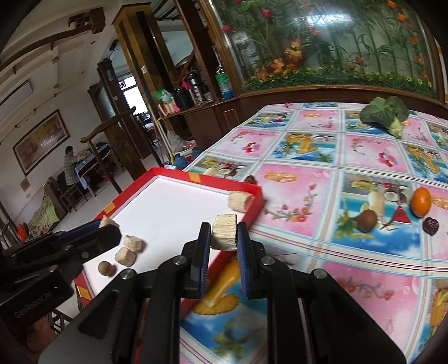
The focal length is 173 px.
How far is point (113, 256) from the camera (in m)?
0.213
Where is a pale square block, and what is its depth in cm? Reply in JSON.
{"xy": [224, 235], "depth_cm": 11.0}
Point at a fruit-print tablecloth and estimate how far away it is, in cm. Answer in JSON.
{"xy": [330, 173], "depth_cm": 22.7}
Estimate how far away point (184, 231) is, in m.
0.223
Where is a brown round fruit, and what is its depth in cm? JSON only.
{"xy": [367, 220], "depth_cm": 12.5}
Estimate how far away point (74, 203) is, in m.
2.817
